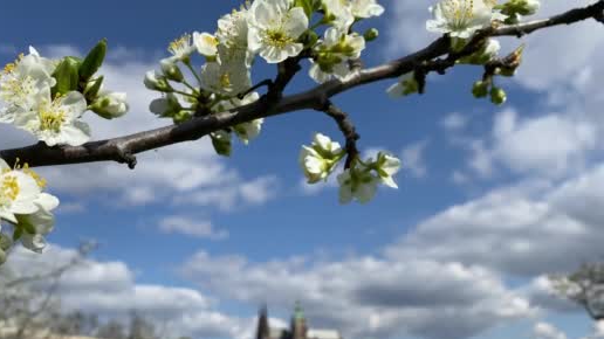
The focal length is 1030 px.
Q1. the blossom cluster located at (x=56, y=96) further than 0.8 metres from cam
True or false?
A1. False

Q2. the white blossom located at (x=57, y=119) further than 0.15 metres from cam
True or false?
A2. True

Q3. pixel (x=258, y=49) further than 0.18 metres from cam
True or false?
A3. True

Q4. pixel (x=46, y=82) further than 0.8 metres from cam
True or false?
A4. False

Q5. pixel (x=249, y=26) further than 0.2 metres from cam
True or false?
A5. True

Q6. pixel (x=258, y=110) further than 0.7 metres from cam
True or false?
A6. False

